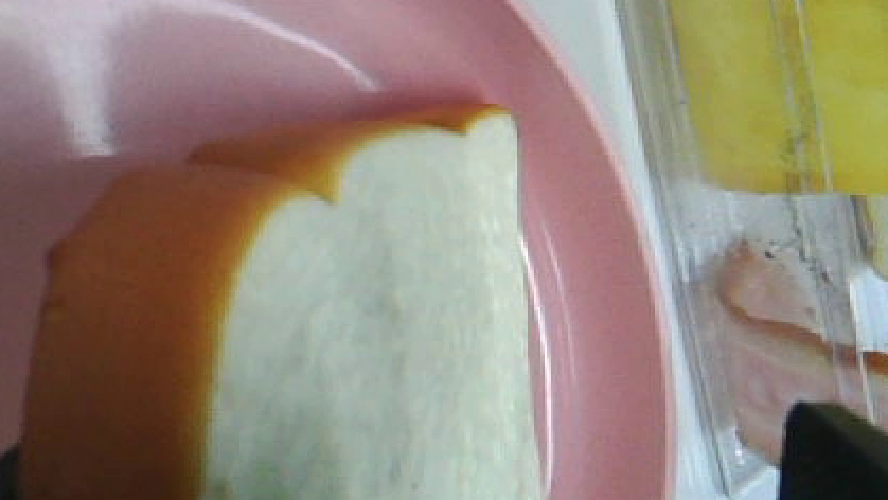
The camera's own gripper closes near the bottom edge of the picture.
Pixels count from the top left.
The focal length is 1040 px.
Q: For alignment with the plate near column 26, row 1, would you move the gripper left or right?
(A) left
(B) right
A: (A)
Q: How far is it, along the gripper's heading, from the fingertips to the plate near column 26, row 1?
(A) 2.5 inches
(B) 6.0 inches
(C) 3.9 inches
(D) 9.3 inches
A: (A)
